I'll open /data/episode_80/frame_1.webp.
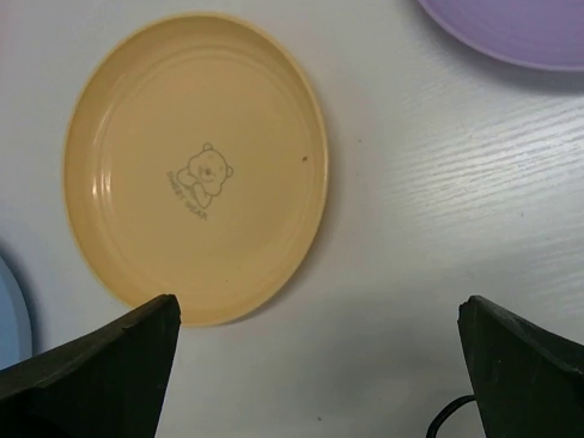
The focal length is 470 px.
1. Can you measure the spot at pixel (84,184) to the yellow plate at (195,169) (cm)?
8.5 cm
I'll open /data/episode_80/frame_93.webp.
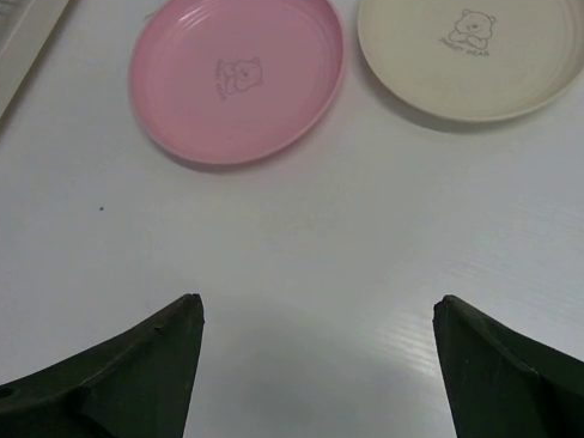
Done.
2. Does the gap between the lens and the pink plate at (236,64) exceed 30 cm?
Yes
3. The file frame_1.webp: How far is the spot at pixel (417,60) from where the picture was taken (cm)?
27.0 cm
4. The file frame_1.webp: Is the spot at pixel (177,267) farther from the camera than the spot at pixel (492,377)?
Yes
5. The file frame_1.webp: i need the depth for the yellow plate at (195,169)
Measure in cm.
32.3 cm
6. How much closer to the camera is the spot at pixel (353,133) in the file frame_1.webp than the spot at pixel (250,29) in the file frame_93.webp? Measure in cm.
16.9 cm
